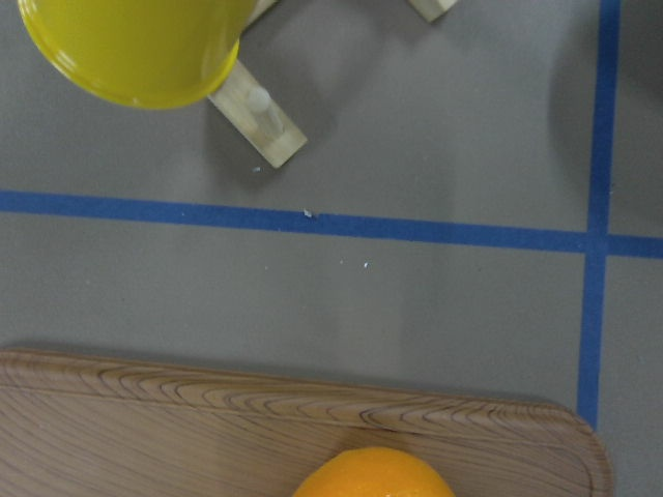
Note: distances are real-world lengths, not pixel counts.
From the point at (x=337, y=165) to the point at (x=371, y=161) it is 1.6 centimetres.
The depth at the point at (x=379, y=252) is 22.3 centimetres.
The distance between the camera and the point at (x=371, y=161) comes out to 22.3 centimetres.
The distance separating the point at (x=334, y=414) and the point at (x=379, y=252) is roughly 7.5 centimetres.
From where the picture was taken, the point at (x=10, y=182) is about 22.0 centimetres away.
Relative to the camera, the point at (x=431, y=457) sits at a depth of 20.9 centimetres.
